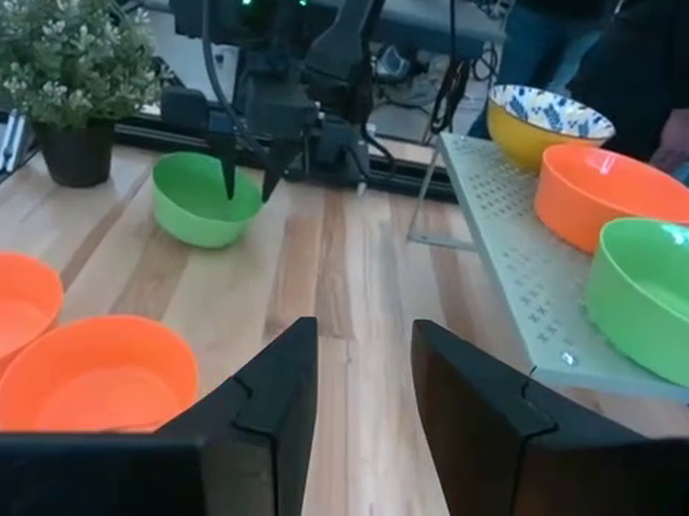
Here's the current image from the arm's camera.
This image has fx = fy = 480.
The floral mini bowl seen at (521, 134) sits three hundred seventy-four millimetres from the gripper's fingertips.
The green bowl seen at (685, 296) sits three hundred sixteen millimetres from the gripper's fingertips.
